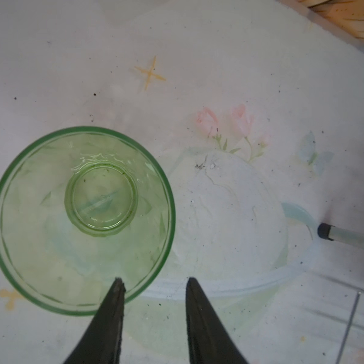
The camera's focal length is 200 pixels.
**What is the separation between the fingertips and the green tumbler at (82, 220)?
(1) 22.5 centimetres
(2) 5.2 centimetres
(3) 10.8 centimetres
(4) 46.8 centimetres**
(3)

